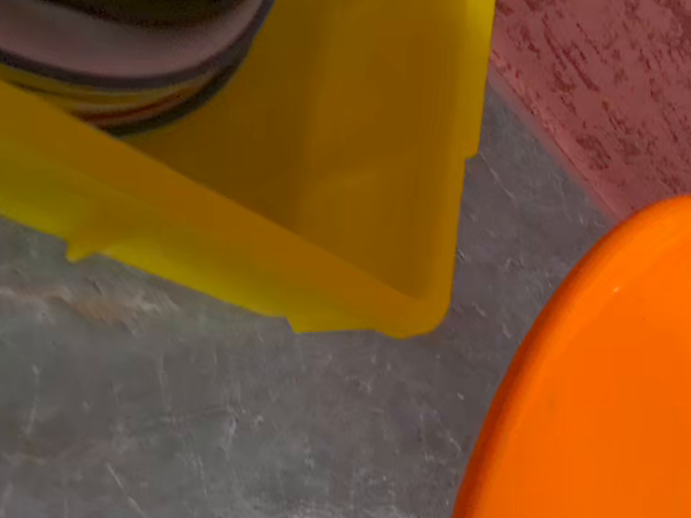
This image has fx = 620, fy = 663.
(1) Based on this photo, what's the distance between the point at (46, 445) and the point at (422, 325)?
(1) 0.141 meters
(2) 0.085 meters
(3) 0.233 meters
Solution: (1)
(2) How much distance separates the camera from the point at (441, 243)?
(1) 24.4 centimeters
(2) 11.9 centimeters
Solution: (1)
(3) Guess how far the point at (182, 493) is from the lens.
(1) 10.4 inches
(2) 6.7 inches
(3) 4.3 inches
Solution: (1)
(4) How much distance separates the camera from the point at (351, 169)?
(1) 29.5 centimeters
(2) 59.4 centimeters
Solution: (1)
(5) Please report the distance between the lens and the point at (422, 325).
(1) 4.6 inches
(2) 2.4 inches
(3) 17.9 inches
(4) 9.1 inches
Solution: (4)
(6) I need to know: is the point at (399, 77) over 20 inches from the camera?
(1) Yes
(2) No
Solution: (2)
